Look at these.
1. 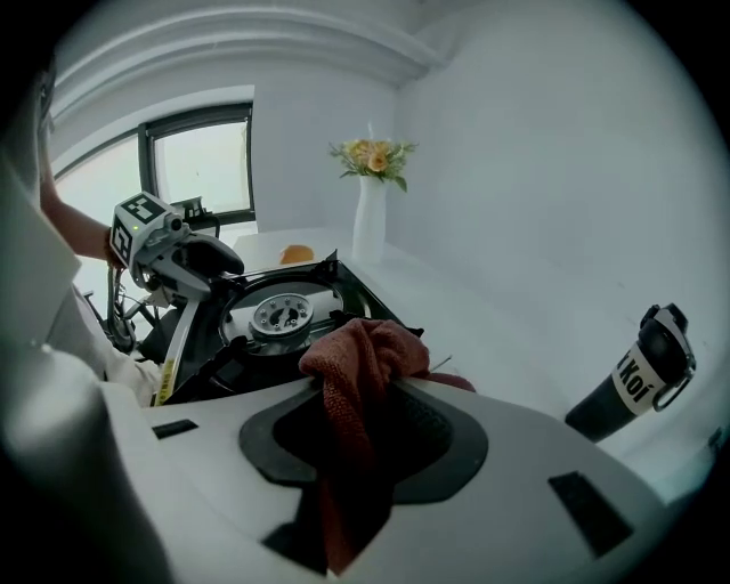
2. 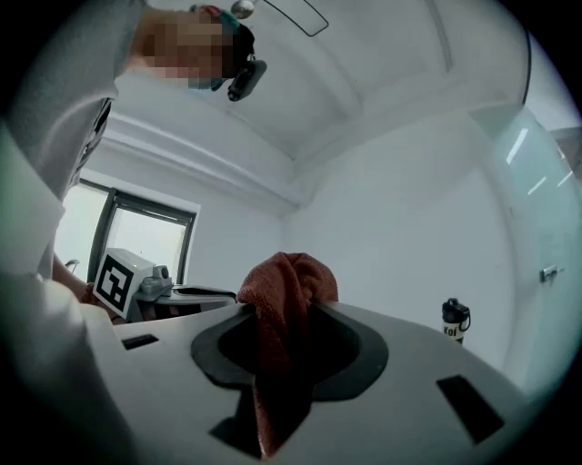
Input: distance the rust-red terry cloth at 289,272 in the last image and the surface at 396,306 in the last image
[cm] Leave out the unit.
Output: 108.7
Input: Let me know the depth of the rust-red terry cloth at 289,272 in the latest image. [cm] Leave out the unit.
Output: 10.6
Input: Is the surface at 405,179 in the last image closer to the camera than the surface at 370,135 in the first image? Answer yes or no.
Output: Yes.
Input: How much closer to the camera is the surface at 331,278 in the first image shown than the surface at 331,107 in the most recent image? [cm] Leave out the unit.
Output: 124.9
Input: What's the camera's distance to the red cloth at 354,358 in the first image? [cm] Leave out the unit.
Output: 9.8
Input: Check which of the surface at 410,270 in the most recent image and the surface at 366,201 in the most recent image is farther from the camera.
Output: surface at 366,201 in the most recent image
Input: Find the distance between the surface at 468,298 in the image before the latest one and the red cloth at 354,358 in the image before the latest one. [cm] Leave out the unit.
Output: 40.9
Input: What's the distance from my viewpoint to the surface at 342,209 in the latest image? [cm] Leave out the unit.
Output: 125.0
